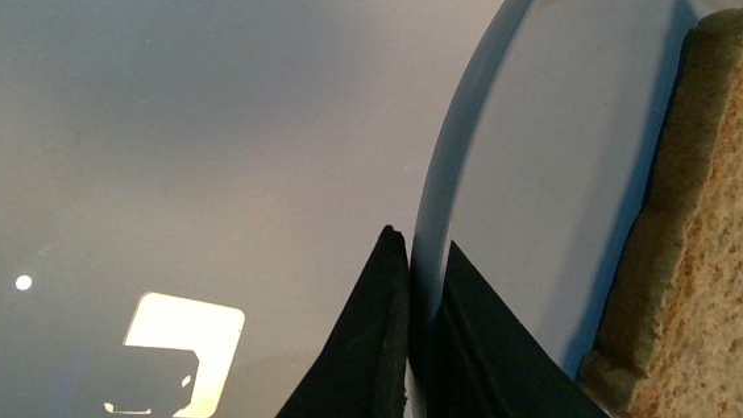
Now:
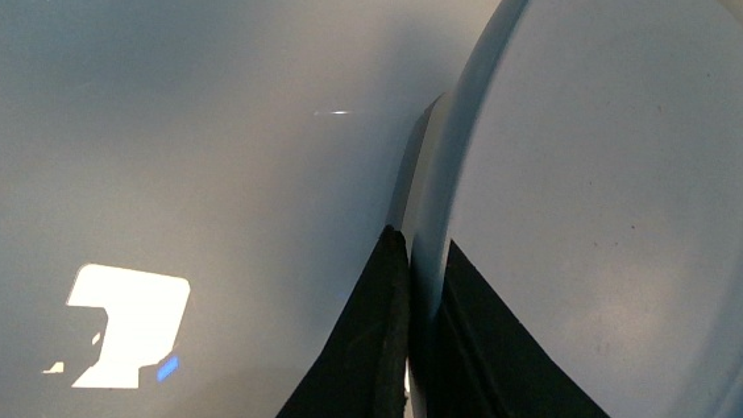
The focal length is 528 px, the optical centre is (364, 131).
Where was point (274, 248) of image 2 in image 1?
hidden
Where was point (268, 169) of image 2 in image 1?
hidden
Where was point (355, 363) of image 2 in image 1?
on the gripper
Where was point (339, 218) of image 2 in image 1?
hidden
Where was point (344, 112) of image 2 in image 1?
hidden
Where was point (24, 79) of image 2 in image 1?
[193, 162]
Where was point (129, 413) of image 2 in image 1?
out of view
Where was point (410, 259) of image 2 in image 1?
on the gripper
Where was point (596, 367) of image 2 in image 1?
out of view
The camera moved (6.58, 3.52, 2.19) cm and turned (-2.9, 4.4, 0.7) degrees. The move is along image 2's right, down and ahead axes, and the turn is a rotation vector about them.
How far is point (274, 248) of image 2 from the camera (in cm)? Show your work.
In image 1: hidden, so can't triangulate
Depth ≈ 40.8 cm
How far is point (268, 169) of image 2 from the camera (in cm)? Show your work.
In image 1: hidden, so can't triangulate
Depth ≈ 40.8 cm
